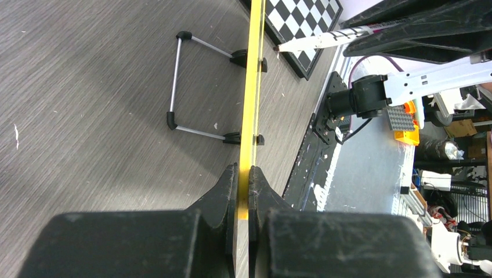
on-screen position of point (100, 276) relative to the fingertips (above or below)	below
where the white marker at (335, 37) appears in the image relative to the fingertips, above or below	above
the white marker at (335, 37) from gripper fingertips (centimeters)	11
